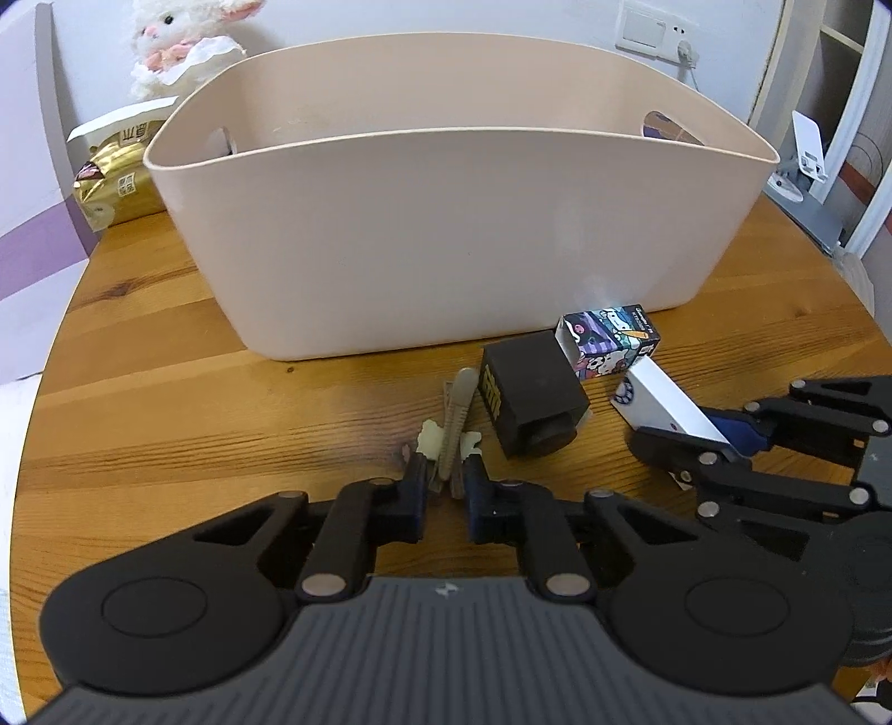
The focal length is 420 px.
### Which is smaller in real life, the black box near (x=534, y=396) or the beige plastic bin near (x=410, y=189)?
black box

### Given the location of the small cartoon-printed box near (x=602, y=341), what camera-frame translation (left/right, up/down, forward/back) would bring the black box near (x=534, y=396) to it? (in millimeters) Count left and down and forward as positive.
(-40, -24, 29)

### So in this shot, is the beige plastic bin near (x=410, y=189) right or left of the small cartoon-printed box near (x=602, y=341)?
left

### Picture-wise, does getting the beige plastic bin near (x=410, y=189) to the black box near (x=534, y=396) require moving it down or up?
down

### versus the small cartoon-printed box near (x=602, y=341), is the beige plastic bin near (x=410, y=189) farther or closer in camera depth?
closer

